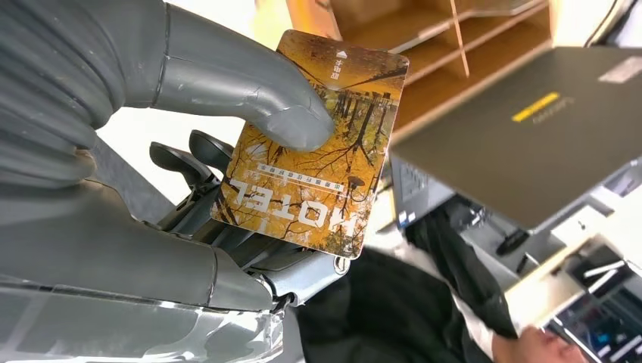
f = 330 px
Input: I'd like the distance from the camera to the point at 552,150.
Output: 38.0cm
Input: Range to the point at 608,97?
Output: 41.6cm
Input: Measured from the camera, is the point at 555,287 farther than the point at 504,47?
Output: yes
